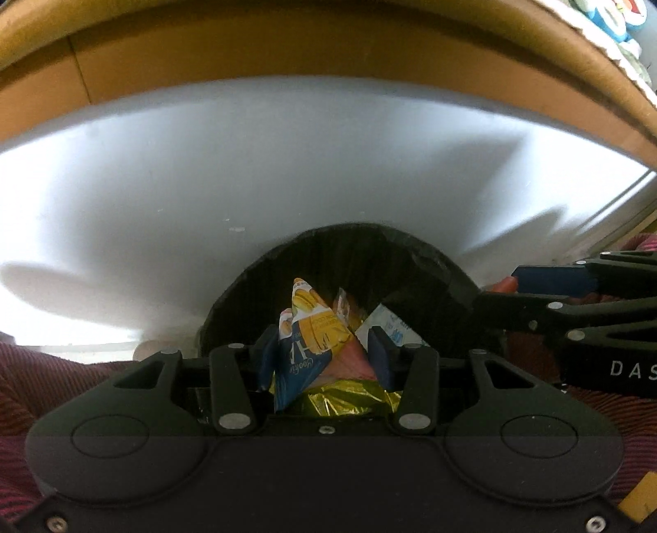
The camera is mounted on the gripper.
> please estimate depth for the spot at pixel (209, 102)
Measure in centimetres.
Maybe 13.4 cm.
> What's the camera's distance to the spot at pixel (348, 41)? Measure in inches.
Roughly 3.8 in.
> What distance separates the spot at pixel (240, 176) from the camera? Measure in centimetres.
Around 19.1 cm.
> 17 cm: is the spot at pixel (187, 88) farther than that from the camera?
no
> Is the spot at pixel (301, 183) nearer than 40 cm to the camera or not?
yes
